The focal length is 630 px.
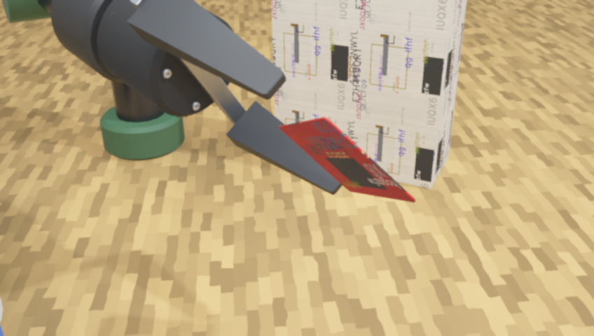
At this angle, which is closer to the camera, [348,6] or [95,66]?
[95,66]

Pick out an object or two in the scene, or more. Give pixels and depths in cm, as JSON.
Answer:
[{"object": "card", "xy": [344, 159], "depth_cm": 29.2}]

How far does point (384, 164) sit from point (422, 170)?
36mm

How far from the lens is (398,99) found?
53.6cm

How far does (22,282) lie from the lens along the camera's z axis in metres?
0.45

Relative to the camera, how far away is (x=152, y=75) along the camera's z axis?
340 mm

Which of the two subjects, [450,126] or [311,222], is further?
[450,126]

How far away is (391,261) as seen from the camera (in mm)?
468

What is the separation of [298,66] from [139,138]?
0.550 ft

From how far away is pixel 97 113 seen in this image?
2.371ft

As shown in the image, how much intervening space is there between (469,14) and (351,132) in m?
0.62

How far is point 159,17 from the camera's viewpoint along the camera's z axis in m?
0.30

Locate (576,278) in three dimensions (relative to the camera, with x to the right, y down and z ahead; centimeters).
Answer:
(19.9, 7.9, 44.8)

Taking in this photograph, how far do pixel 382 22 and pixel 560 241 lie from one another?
0.22 m

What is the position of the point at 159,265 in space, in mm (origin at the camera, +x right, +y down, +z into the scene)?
(-102, 72, 467)

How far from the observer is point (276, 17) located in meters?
0.55

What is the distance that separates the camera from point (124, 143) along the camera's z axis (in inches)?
23.79

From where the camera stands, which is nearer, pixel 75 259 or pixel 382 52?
pixel 75 259
